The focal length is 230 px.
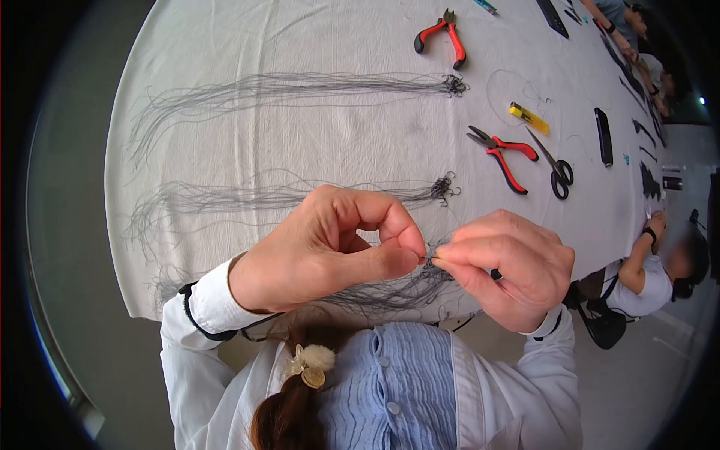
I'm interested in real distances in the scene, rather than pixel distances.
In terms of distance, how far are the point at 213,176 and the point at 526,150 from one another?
1.326 feet

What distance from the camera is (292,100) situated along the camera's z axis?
218 millimetres

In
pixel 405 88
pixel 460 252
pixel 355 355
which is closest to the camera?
pixel 460 252

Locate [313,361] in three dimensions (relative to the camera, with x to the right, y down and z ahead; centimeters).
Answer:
(-5.2, 11.2, 16.4)

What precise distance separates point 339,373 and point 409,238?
0.145m

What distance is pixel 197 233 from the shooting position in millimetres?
223

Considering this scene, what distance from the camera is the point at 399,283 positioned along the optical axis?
26.8 centimetres

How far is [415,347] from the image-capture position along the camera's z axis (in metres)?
0.206

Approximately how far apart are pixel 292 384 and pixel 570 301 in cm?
119.6

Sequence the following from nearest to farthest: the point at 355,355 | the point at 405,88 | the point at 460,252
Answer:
1. the point at 460,252
2. the point at 355,355
3. the point at 405,88

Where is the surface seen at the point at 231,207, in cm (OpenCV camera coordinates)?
(-16.4, -2.3, 22.6)

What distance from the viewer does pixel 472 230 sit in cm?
12.3

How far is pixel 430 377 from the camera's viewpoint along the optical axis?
16.7 cm

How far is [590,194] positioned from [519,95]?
0.270 metres

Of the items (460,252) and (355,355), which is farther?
(355,355)

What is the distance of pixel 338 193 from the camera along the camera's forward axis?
0.419 feet

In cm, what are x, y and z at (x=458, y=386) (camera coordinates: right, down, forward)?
(7.2, 13.8, 15.5)

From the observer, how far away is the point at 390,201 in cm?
13.7

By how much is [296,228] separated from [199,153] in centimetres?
21.1

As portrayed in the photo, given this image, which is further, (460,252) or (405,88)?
(405,88)

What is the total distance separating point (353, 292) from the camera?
262 mm

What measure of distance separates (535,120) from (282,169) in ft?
1.173
